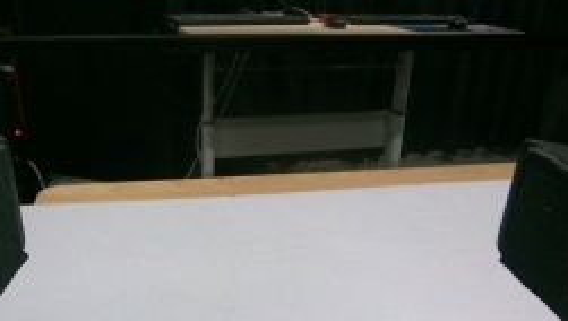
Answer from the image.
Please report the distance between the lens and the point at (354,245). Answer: Estimated at 40.8 centimetres.
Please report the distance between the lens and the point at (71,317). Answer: Estimated at 29.0 centimetres.
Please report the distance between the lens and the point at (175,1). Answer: Estimated at 182.4 centimetres.
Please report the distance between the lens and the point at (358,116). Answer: Estimated at 213.2 centimetres.
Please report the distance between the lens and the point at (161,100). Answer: Estimated at 204.2 centimetres.
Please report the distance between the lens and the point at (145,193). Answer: Estimated at 53.2 centimetres.
